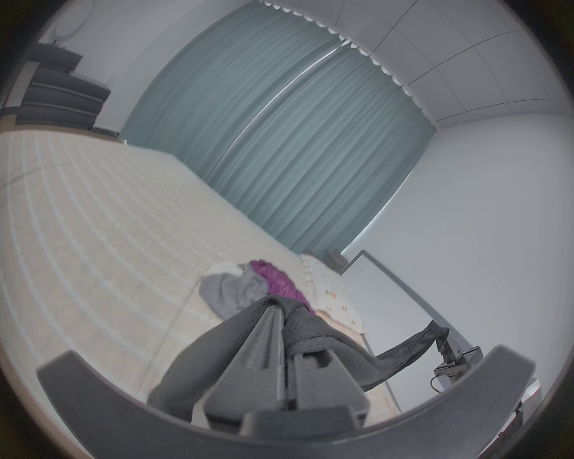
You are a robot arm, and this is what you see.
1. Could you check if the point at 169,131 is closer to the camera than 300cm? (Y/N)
Y
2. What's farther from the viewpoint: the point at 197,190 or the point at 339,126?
It's the point at 339,126.
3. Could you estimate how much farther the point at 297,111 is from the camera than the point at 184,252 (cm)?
By about 89cm.
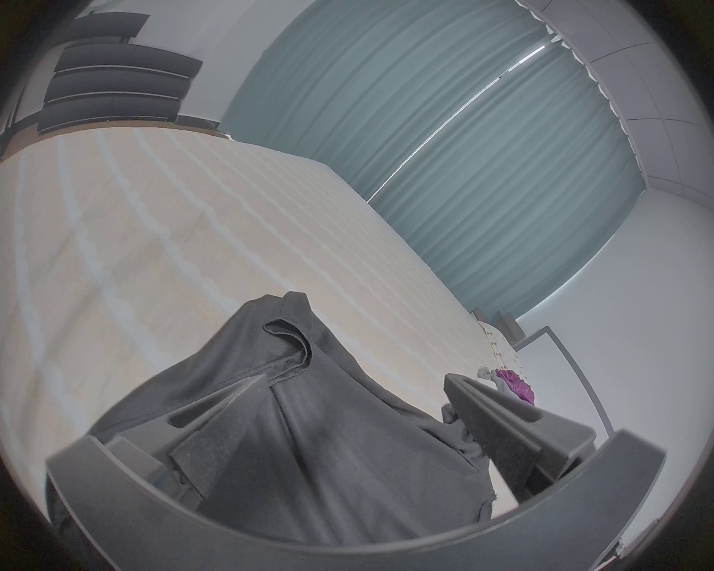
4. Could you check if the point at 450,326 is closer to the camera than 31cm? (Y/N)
N
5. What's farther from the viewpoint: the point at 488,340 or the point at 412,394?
It's the point at 488,340.
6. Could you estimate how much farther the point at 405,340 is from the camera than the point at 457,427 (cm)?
By about 12cm.
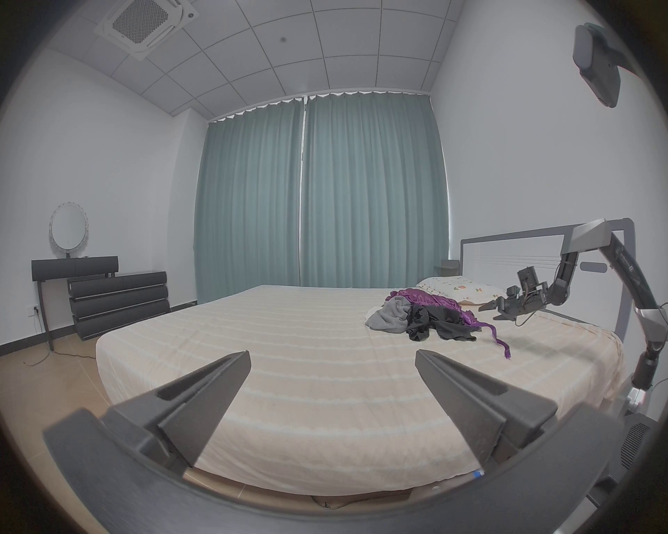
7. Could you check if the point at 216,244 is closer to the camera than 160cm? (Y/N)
N
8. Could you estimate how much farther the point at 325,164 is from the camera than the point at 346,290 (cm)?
By about 34cm.
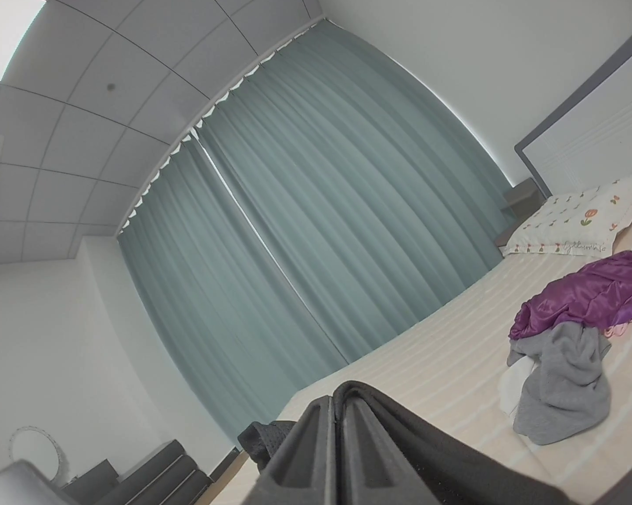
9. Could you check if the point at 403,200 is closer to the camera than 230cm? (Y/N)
Y
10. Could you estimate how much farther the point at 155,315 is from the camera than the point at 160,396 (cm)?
By about 45cm.
